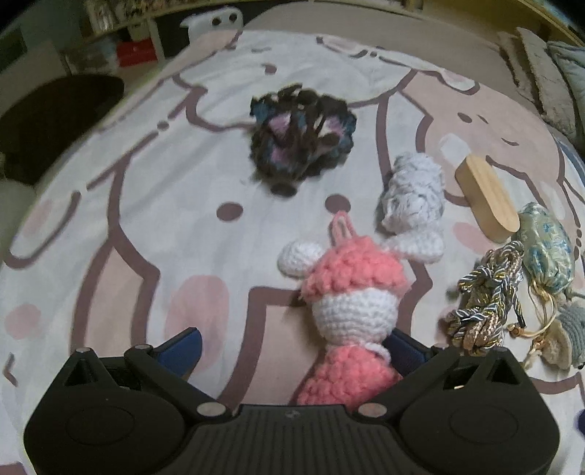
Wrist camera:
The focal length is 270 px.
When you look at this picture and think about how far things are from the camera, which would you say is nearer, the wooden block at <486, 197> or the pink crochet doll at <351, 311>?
pink crochet doll
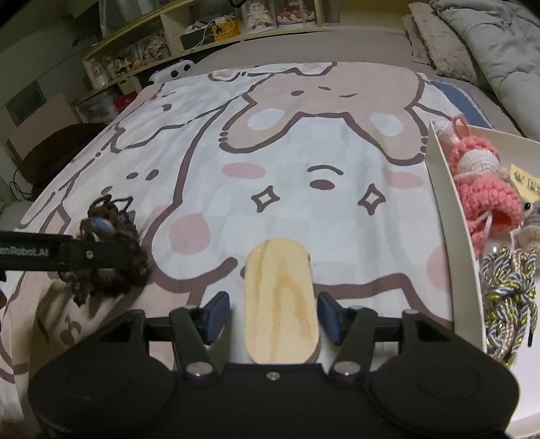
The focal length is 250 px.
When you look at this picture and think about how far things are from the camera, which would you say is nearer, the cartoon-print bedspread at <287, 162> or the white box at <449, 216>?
white box
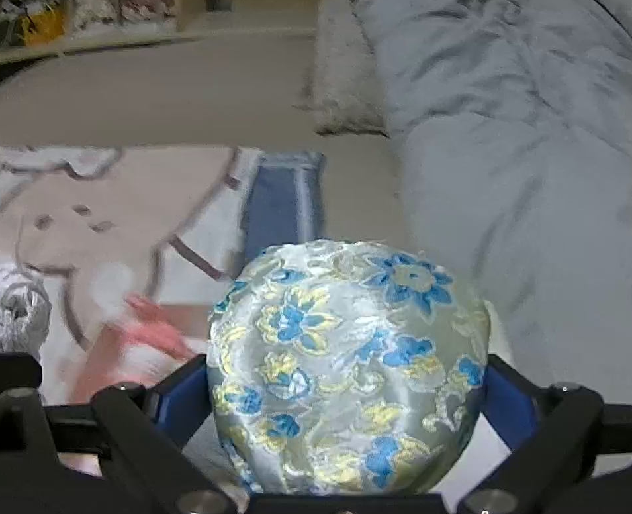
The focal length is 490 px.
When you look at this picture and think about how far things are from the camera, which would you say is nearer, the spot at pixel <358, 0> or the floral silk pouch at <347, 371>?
floral silk pouch at <347, 371>
